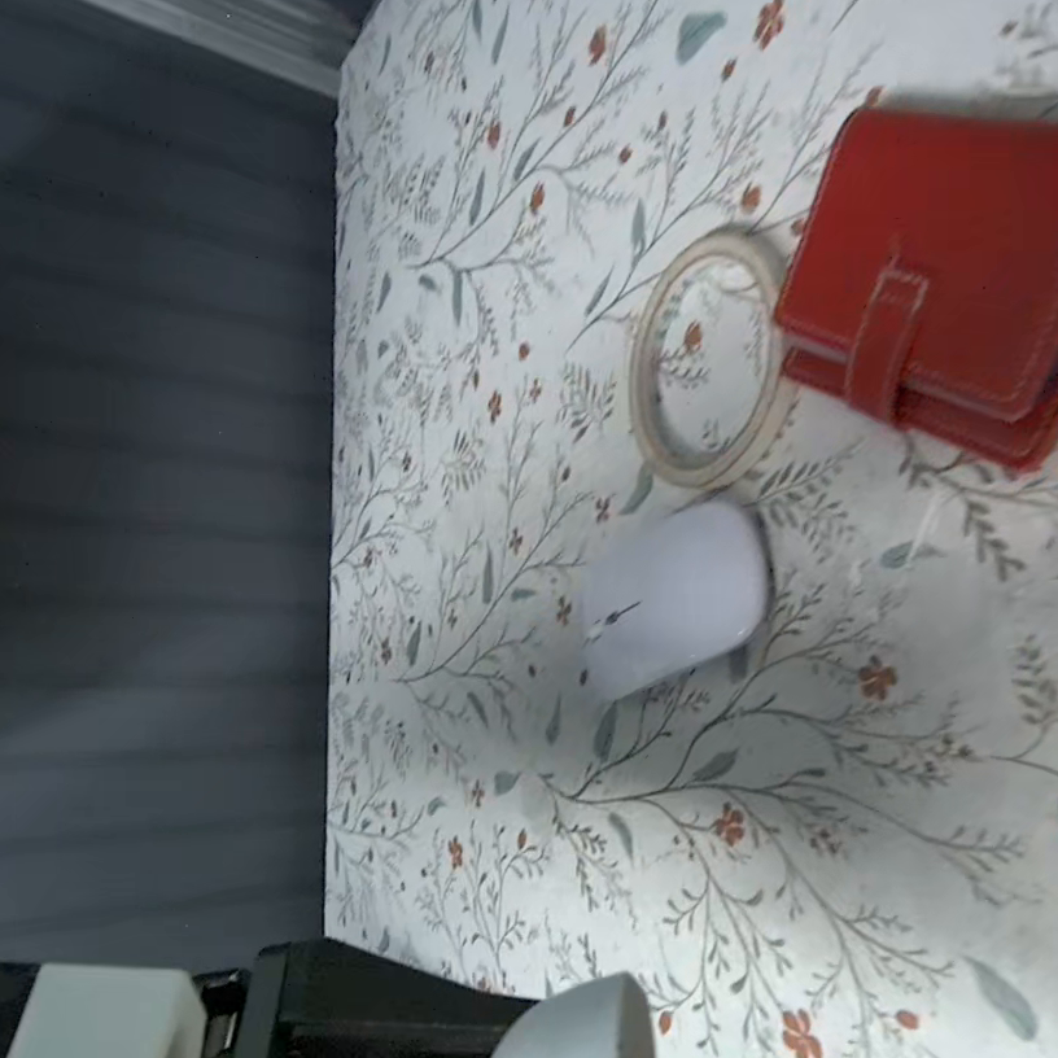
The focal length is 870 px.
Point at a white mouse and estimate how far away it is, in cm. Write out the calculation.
Position in the image: (674, 587)
Edge pixels: (640, 529), (699, 663)
Apparent size = √((699 - 640)² + (663 - 529)²) = 146 px
Real size ≈ 5.9 cm
Distance from the camera = focal length × real size / apparent size = 870 × 5.9 / 146 = 35.2 cm
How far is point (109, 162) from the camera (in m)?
0.662
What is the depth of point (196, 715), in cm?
68.8
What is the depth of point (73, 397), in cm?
64.5
